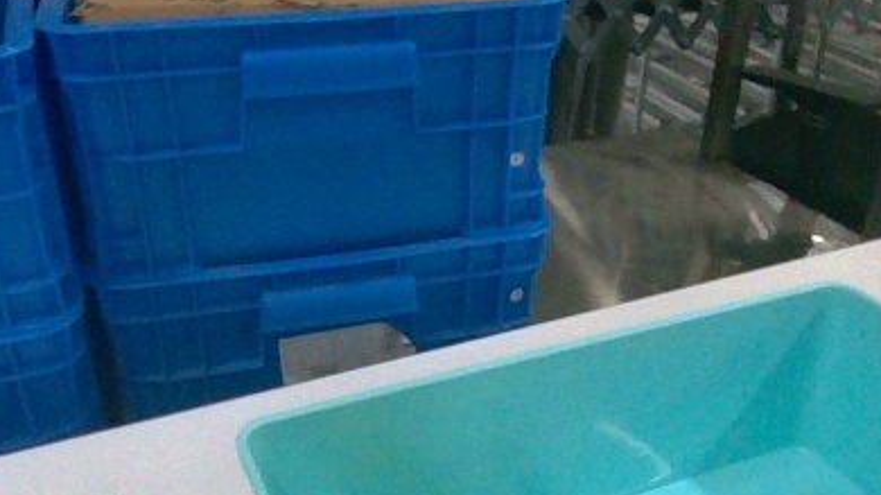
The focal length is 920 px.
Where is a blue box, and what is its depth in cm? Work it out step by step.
Pixel: (312, 134)
Edge pixels: (69, 132), (550, 67)
Size in the image = sqrt((550 - 69)^2 + (132 - 67)^2) = 485 px
Real size ≈ 30.3 cm
Depth = focal length * real size / size in the image = 920 * 30.3 / 485 = 57.5 cm
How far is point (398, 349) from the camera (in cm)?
66.0
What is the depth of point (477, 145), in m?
0.608
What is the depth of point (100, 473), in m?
0.487
